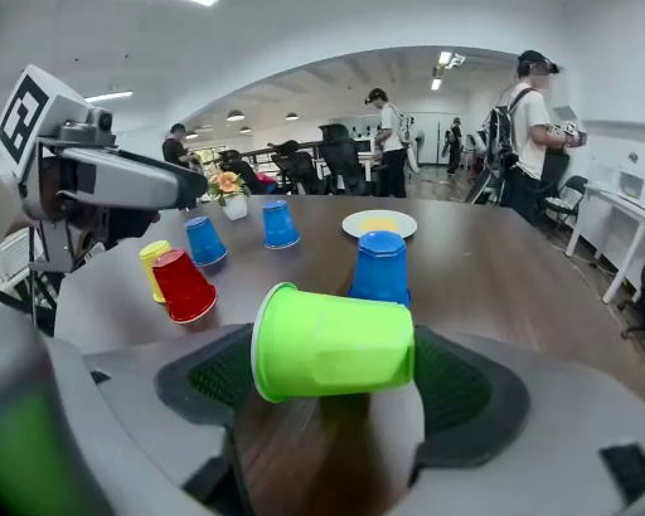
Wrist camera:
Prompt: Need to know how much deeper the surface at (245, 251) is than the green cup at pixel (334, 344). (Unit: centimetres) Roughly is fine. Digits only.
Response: 28

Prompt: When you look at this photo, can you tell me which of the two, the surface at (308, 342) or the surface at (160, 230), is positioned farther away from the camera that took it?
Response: surface at (160, 230)

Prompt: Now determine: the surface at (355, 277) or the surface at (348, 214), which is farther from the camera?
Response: surface at (348, 214)

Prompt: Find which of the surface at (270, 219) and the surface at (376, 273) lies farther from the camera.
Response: surface at (270, 219)

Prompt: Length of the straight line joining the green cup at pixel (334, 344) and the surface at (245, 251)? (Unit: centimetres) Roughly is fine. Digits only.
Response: 33

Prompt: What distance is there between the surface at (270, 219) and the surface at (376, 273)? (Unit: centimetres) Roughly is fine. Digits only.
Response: 24

